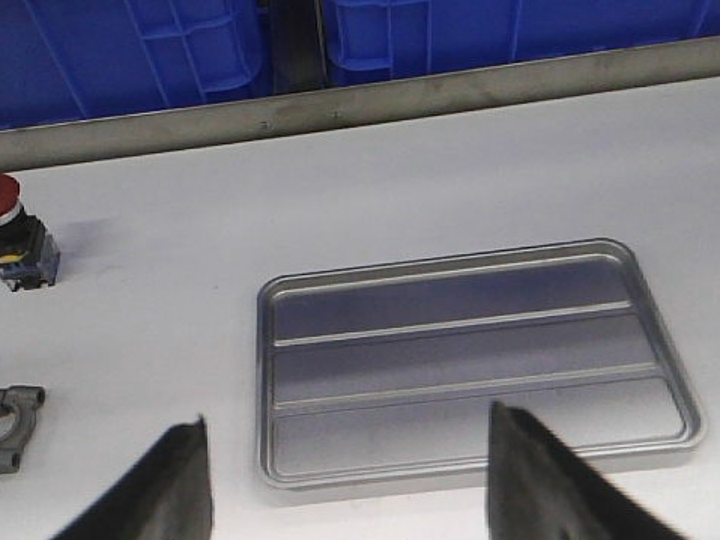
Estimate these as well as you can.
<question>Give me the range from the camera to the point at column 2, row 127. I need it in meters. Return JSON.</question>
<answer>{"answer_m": 0.576}</answer>
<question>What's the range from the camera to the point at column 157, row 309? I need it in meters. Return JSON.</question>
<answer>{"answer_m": 0.481}</answer>
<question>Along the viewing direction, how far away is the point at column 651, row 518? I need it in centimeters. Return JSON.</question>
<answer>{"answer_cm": 8.4}</answer>
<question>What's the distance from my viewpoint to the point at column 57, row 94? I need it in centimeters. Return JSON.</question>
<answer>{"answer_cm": 55.3}</answer>
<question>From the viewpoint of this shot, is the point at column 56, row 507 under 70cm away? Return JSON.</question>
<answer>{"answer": true}</answer>
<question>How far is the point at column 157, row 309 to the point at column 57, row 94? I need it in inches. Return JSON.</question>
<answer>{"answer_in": 7.8}</answer>
